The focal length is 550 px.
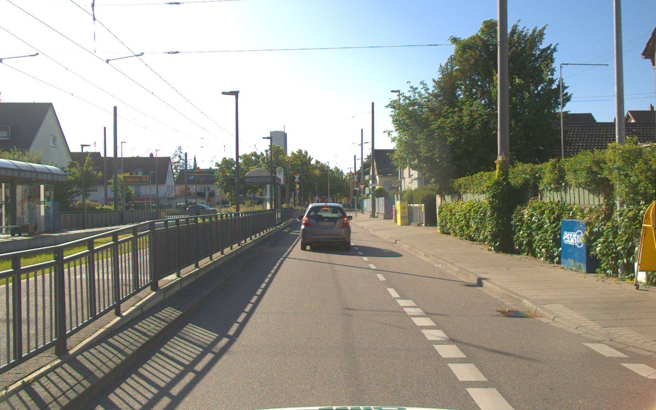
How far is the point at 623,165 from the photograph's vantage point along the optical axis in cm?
981

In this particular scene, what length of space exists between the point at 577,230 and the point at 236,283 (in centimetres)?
713

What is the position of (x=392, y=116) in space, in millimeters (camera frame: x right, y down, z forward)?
(2711, -3714, 25240)

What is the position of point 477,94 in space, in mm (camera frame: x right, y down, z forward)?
(6737, -4797, 25861)

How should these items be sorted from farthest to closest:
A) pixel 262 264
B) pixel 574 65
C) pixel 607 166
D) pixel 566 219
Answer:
pixel 574 65, pixel 262 264, pixel 566 219, pixel 607 166

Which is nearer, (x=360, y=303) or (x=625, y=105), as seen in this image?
(x=360, y=303)

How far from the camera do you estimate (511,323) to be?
280 inches

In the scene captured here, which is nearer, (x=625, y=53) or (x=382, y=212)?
(x=625, y=53)

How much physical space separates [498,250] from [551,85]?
1304 cm

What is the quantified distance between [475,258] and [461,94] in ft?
45.4

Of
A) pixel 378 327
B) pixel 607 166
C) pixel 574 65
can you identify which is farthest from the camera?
pixel 574 65

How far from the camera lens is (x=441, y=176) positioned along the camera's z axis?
83.8 ft

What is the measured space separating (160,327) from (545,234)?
32.6 feet

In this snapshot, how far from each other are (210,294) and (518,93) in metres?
19.0

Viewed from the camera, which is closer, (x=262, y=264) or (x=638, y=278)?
(x=638, y=278)

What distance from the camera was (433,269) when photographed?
13001 mm

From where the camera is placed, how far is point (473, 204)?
19.9m

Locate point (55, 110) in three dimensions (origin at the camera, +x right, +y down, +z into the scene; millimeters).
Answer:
(-29807, -9323, 59171)

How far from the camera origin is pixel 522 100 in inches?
901

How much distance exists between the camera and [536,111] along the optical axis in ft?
79.6

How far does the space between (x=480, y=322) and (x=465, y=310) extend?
73cm

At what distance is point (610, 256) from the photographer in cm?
1030

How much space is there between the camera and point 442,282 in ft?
35.5
